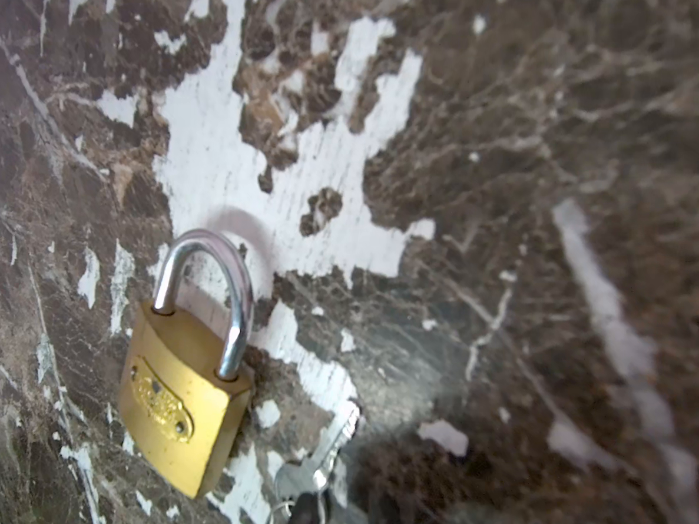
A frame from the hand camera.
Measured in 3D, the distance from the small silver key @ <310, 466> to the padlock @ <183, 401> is 0.04 m.
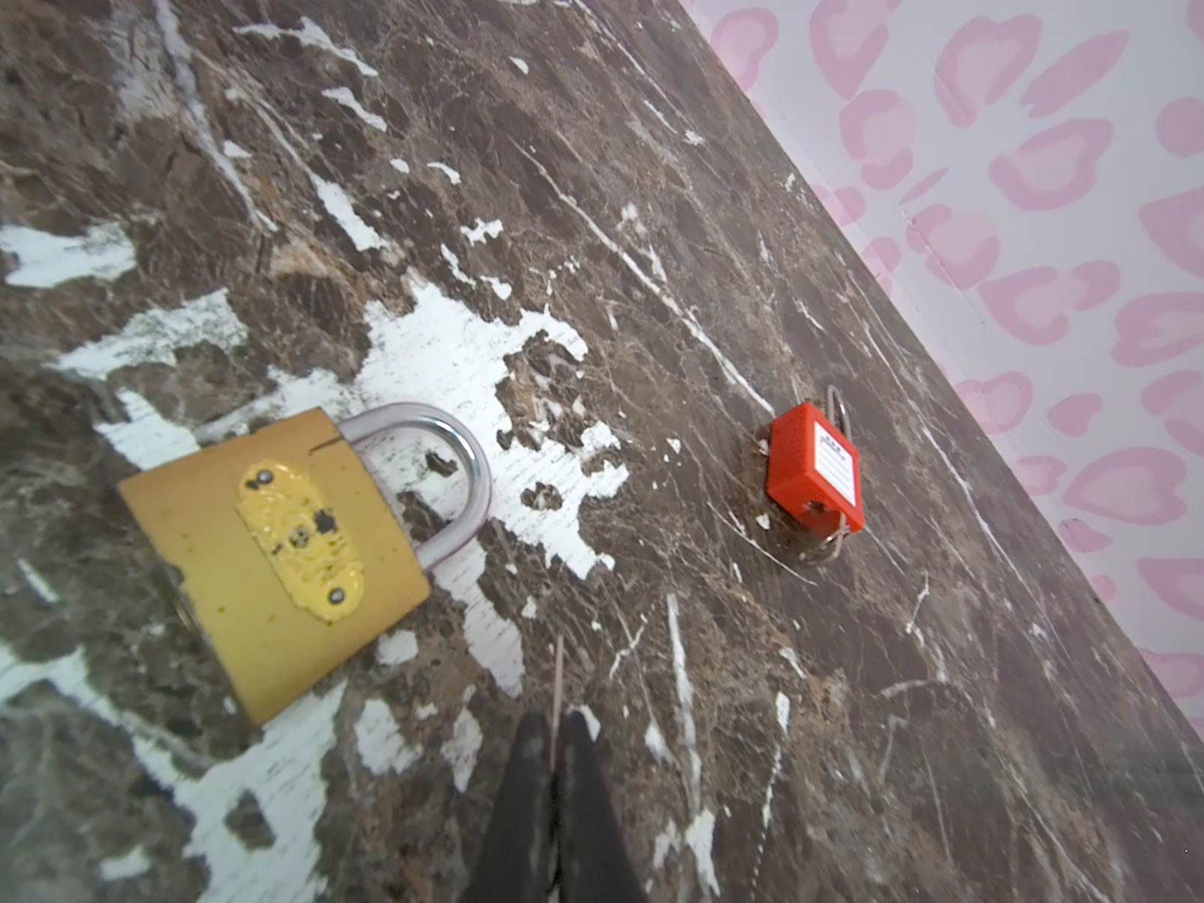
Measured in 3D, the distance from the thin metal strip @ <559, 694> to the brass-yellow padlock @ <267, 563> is 0.08 m.
